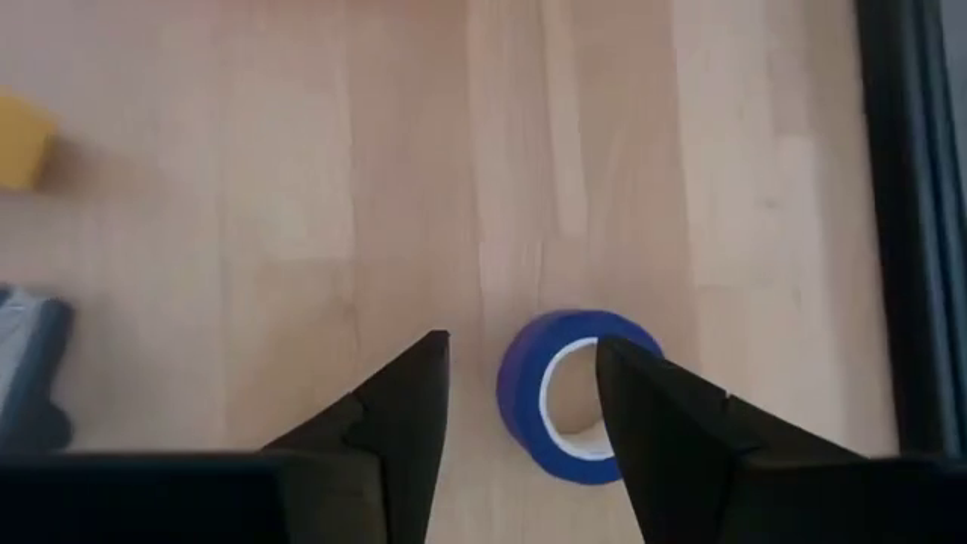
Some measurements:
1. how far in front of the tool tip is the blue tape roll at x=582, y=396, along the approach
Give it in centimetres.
Approximately 6.6 cm
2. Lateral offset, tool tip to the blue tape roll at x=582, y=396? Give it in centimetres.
Right by 2.8 cm
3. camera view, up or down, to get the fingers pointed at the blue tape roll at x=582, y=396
Down
